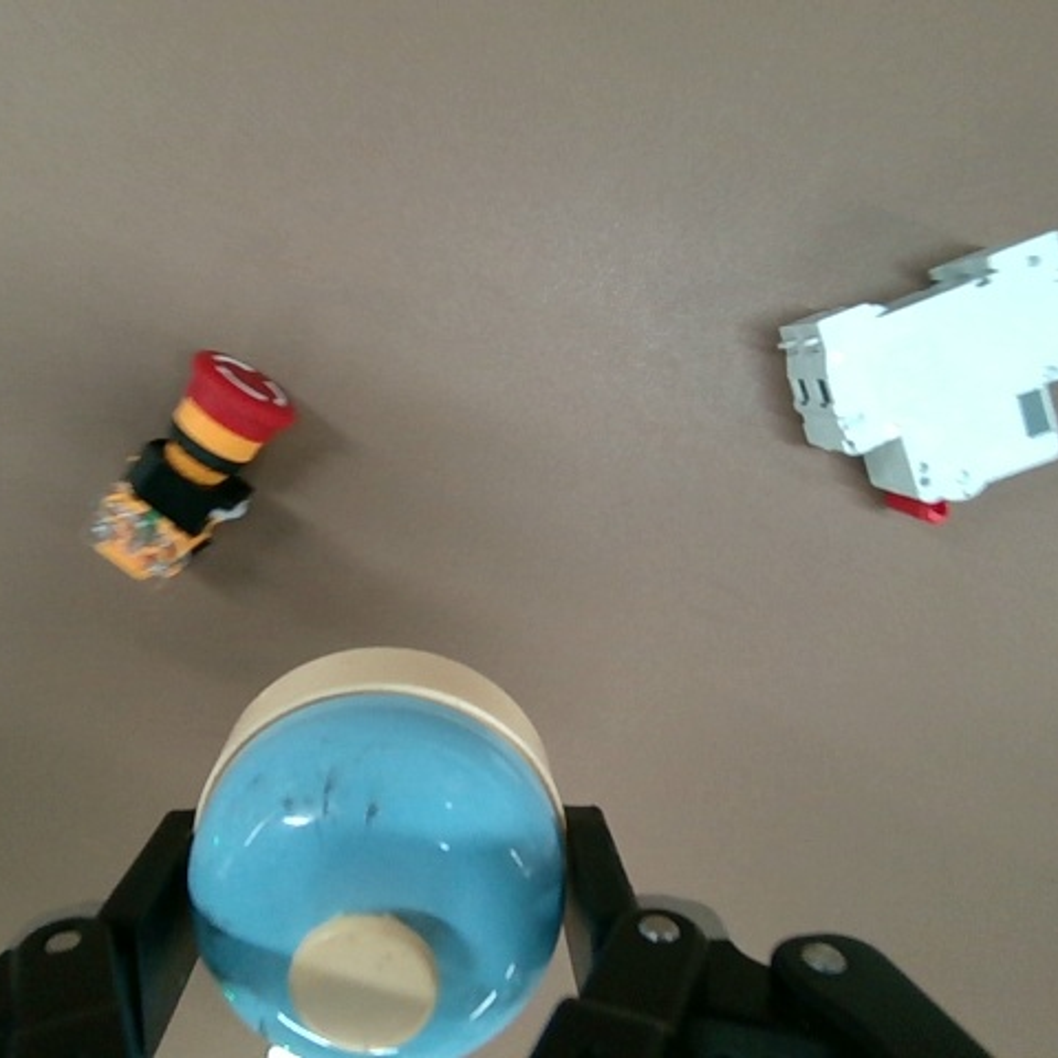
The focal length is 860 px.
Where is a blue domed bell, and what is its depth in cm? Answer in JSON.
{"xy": [375, 856], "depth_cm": 11.7}
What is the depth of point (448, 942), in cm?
11.7
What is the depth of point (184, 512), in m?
0.28
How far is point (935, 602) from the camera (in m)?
0.30
